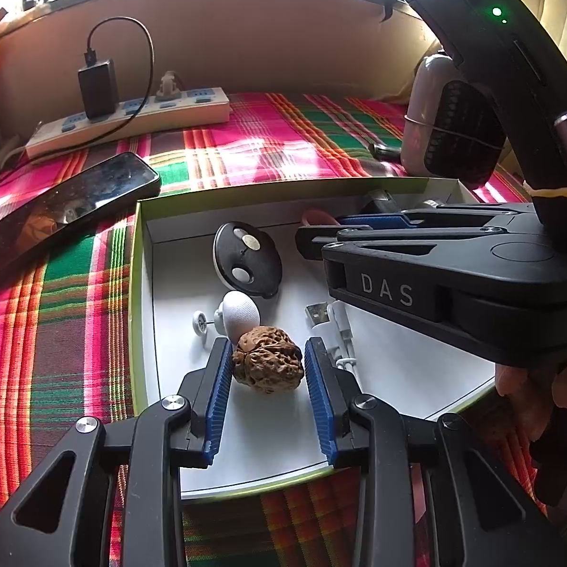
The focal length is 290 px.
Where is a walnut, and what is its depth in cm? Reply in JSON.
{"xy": [266, 359], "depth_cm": 10.6}
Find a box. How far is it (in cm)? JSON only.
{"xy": [268, 449], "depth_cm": 10.8}
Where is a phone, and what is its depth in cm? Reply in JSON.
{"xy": [115, 183], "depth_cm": 20.1}
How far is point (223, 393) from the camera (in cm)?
9.2
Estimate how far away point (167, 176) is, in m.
0.23
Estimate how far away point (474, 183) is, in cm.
24.1
